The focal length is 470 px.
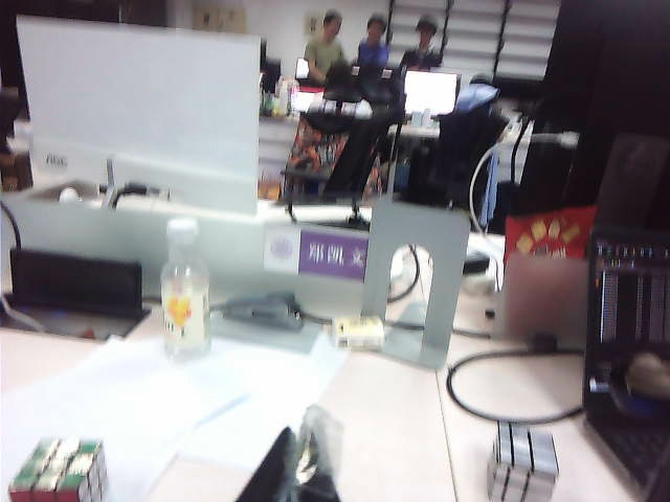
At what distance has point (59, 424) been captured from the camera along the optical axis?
54.6 cm

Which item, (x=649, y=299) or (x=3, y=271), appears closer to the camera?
(x=649, y=299)

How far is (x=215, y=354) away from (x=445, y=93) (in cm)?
403.9

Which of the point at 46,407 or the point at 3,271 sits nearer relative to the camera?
the point at 46,407

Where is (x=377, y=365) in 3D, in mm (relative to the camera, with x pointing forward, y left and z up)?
(714, -55, -174)

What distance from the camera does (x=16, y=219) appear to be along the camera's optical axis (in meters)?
0.820

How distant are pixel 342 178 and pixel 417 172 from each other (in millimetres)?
2485

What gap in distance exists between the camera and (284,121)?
4.469m

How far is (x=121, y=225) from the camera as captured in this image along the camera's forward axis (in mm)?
808

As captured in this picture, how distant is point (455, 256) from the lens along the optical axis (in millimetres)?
709

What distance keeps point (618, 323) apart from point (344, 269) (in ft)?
1.293

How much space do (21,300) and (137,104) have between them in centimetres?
40.7

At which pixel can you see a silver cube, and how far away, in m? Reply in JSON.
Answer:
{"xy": [520, 462], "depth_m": 0.475}

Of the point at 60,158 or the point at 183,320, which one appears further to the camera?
the point at 60,158

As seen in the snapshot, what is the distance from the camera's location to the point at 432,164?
154.10 inches

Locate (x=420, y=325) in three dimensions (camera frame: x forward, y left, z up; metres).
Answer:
(0.828, -0.138, -0.133)

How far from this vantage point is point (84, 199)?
136.3 centimetres

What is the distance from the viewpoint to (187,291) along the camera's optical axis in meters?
0.650
